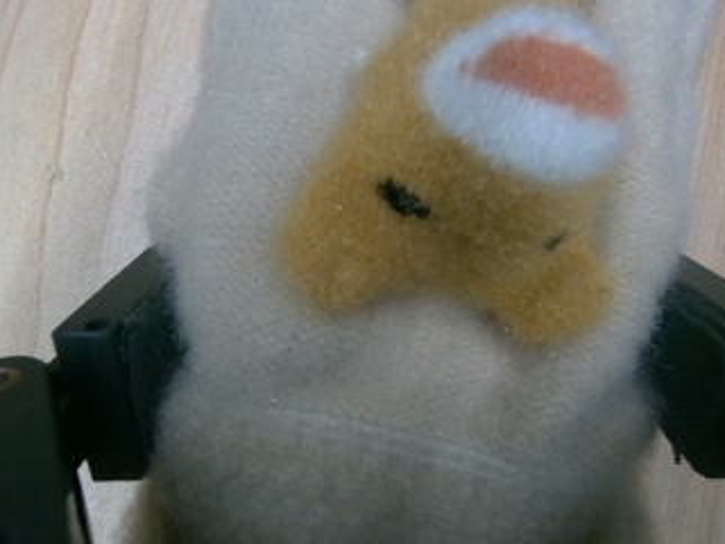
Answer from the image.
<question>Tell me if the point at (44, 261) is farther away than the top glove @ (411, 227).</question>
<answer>yes</answer>
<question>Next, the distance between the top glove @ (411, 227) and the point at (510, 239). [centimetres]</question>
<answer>1.4 centimetres or so.</answer>
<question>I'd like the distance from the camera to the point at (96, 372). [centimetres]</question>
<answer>6.8 centimetres or so.</answer>
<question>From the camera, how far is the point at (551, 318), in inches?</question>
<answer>The depth is 2.8 inches.</answer>
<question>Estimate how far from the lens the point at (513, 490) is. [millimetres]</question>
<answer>I'd estimate 73 millimetres.</answer>
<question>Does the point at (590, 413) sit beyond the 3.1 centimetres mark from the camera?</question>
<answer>yes</answer>
